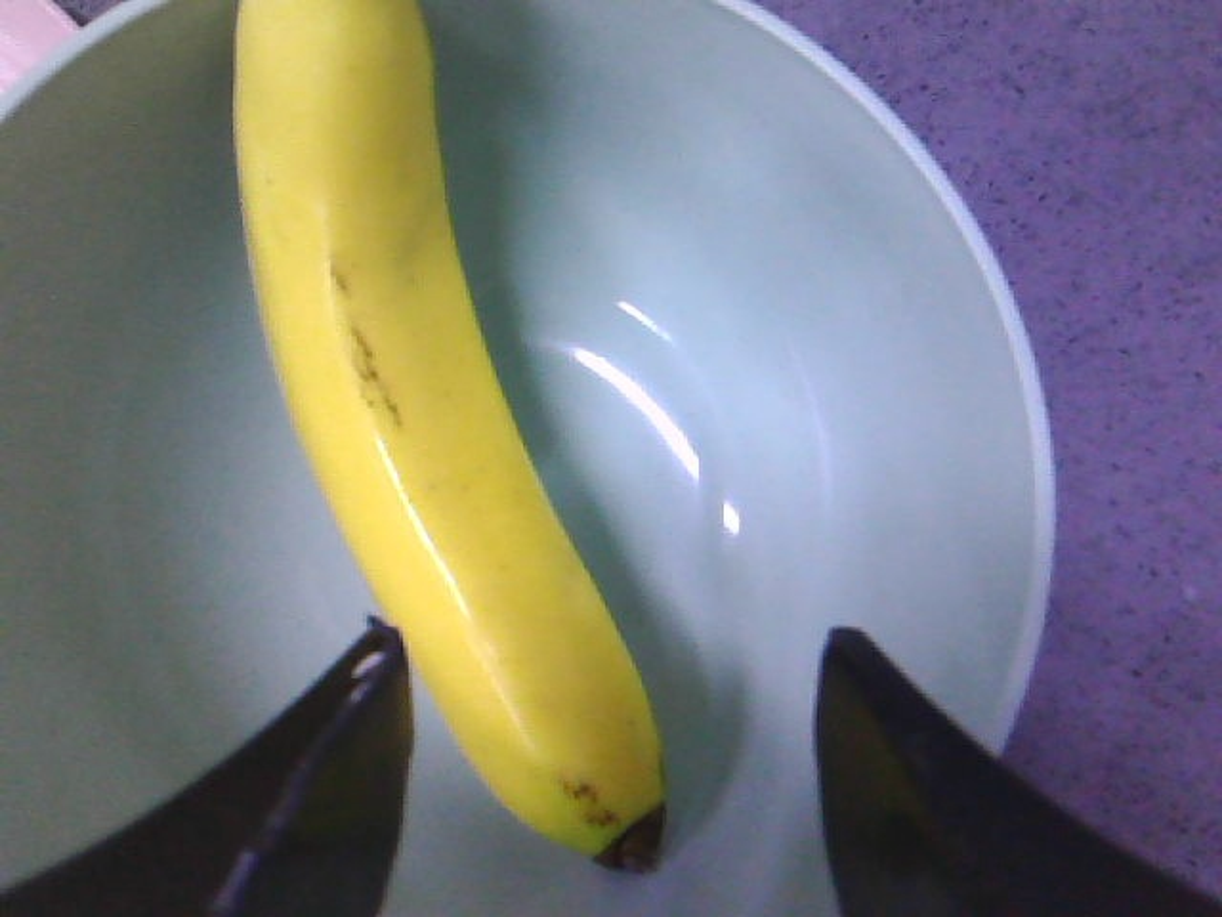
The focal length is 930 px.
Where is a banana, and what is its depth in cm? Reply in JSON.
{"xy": [464, 553], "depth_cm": 18.0}
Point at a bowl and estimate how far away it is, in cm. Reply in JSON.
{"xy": [757, 339], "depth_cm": 22.3}
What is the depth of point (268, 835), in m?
0.076
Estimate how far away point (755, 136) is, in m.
0.194
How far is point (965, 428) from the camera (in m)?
0.174
